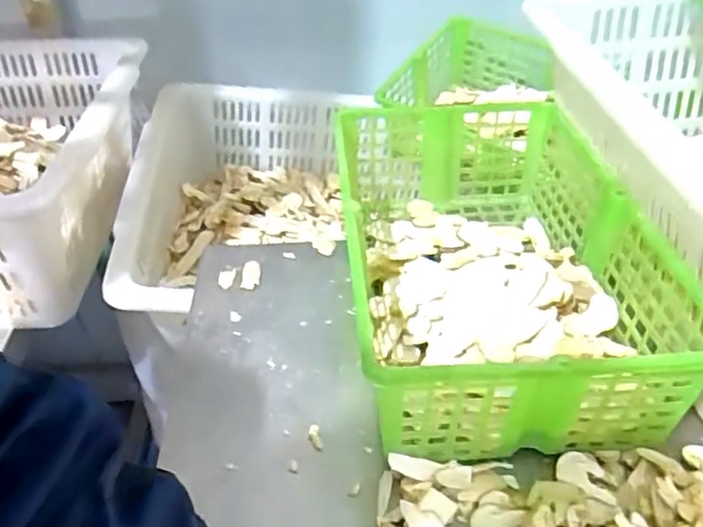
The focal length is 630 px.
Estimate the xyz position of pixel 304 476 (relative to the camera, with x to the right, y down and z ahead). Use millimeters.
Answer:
(-30, 136, 402)

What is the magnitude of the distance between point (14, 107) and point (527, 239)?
657 millimetres

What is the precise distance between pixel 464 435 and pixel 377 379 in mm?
88

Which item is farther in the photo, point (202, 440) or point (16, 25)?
point (16, 25)

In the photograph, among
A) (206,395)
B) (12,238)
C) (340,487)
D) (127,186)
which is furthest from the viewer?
(127,186)

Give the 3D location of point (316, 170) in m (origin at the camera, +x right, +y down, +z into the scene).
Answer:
(-0.052, -0.138, 0.932)

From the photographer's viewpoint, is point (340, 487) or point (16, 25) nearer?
point (340, 487)

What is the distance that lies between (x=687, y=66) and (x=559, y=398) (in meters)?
0.421

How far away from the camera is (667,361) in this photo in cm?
33.6

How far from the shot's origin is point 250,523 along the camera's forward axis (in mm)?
382

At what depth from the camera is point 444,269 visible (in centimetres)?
50.8

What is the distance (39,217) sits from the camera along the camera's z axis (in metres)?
0.559

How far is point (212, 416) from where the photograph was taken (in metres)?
0.431

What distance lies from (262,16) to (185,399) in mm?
590

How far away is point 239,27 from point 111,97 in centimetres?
27.6

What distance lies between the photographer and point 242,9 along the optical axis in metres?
0.828

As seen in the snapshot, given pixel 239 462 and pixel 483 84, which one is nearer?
pixel 239 462

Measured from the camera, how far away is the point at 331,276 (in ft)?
1.798

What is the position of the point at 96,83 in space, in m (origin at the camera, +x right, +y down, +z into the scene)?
(-0.322, -0.227, 0.796)

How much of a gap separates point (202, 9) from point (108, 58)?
140 mm

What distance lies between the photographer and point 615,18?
0.580 meters

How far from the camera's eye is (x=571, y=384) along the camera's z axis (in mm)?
345

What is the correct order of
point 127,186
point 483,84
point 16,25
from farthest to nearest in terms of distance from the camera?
point 483,84, point 16,25, point 127,186
